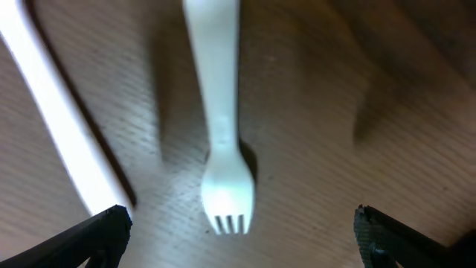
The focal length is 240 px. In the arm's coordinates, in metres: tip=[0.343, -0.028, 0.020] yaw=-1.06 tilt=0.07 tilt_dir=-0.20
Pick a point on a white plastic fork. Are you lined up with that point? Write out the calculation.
White plastic fork: at (223, 149)
Where the gripper would land: (236, 184)
Gap right in the image ~ -0.005 m
Gap up in the image ~ 0.017 m
Image right, in the arm's axes = (cos(yaw), sin(yaw)) = (cos(-1.06), sin(-1.06)) = (0.489, -0.872)
Image up, in the arm's axes = (-sin(yaw), cos(yaw)) = (0.872, 0.489)
Move = gap right * image right + gap up * image up = -0.005 * (0.489, -0.872) + 0.017 * (0.872, 0.489) = (0.012, 0.013) m
New position = tip + move = (0.343, -0.028) + (0.012, 0.013) = (0.355, -0.015) m
Distance to move = sqrt(0.012**2 + 0.013**2) = 0.018 m
Lined up (within 0.02 m)? 0.018 < 0.02, so yes
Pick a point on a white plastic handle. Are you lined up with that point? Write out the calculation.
White plastic handle: at (53, 112)
Where the gripper would land: (236, 184)
Gap right in the image ~ -0.081 m
Gap up in the image ~ 0.035 m
Image right, in the arm's axes = (cos(yaw), sin(yaw)) = (cos(-1.06), sin(-1.06)) = (0.489, -0.872)
Image up, in the arm's axes = (-sin(yaw), cos(yaw)) = (0.872, 0.489)
Move = gap right * image right + gap up * image up = -0.081 * (0.489, -0.872) + 0.035 * (0.872, 0.489) = (-0.009, 0.088) m
New position = tip + move = (0.343, -0.028) + (-0.009, 0.088) = (0.334, 0.060) m
Distance to move = sqrt((-0.009)**2 + 0.088**2) = 0.088 m
Lined up (within 0.02 m)? 0.088 >= 0.02, so no
